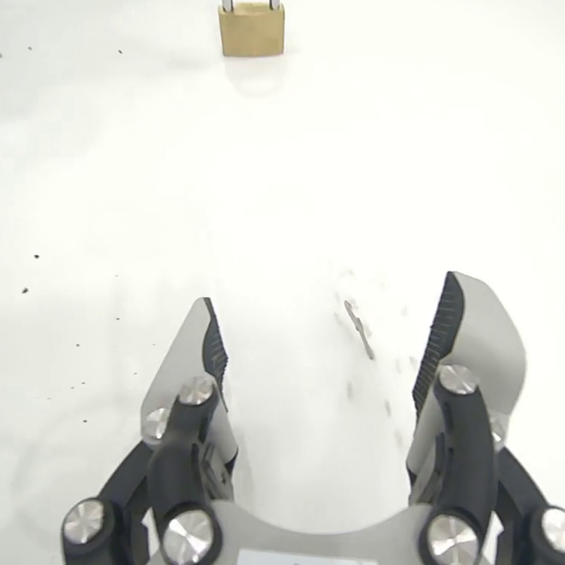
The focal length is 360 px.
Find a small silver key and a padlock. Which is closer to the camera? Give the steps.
Small silver key: pixel (359, 327), depth ≈ 20.0 cm
Padlock: pixel (252, 22), depth ≈ 24.1 cm
Compare the depths: 20.0 < 24.1
Closer to the camera: small silver key
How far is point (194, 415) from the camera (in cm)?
8.2
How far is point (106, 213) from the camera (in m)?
0.214
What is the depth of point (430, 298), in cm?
20.9
